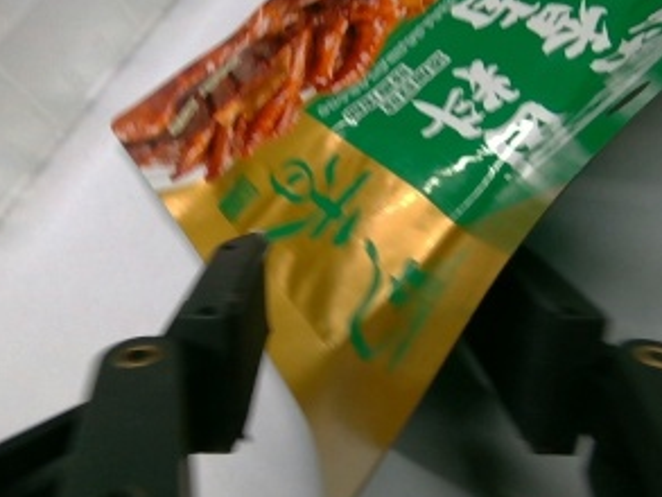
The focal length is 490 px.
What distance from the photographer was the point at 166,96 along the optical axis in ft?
0.690

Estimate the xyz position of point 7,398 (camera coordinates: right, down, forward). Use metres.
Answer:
(-0.116, 0.054, 0.174)

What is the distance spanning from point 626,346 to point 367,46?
0.130 m

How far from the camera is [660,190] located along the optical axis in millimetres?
126

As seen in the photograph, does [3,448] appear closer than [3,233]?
Yes

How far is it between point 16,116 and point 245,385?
224 mm

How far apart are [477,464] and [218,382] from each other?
68 mm

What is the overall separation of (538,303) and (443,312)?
0.017 m

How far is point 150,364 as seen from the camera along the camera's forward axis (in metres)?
0.067

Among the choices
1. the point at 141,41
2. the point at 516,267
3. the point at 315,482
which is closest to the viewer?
the point at 516,267

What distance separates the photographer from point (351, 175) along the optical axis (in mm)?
131

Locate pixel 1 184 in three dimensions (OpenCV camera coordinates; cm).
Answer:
(-16.2, -3.2, 23.7)

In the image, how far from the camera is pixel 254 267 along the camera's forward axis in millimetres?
89

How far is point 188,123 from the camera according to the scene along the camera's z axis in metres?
0.198

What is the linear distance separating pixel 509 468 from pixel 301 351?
5.3 centimetres

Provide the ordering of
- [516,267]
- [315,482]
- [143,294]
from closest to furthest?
[516,267]
[315,482]
[143,294]

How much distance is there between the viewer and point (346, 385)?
9.5 centimetres

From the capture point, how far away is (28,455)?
62 millimetres

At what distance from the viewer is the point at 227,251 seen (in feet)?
0.309

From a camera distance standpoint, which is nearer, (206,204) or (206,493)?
(206,493)

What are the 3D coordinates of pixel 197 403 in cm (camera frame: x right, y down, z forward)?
(-2.1, 2.4, 7.6)

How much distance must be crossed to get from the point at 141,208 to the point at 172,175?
0.073 ft

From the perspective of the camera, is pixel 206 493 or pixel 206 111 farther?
pixel 206 111
